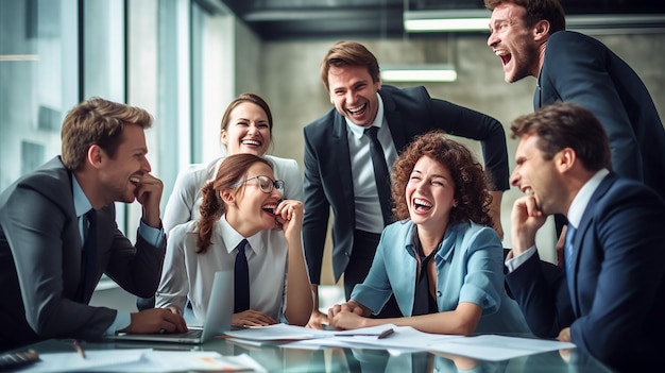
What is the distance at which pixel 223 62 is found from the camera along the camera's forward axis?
8750 mm

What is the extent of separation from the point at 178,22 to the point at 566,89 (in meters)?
6.06

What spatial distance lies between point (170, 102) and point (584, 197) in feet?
19.8

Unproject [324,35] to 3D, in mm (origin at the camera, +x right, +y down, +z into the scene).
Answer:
(-104, -1971, 10141)

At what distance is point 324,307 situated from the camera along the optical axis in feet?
26.7

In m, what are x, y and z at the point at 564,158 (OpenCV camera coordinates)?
(0.58, -0.07, 1.94)

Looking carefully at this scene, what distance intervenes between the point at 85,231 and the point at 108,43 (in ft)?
12.7

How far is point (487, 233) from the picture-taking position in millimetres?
2574

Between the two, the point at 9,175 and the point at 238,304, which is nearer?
the point at 238,304

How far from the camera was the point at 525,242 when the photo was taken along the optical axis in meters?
2.11

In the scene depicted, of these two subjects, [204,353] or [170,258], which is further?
[170,258]

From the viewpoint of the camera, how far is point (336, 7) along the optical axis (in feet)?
29.3

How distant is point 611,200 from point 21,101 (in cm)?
380

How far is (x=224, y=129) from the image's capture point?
140 inches

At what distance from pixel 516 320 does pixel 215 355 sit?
50.7 inches

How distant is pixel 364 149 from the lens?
140 inches

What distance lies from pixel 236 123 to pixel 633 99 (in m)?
1.70

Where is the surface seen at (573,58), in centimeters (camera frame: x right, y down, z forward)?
(73, -39, 235)

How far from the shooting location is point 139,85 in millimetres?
6473

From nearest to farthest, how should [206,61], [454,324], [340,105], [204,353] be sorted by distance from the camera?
1. [204,353]
2. [454,324]
3. [340,105]
4. [206,61]

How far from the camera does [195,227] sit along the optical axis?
9.12 ft

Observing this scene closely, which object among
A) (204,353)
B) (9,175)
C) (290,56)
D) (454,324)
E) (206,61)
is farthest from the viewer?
(290,56)
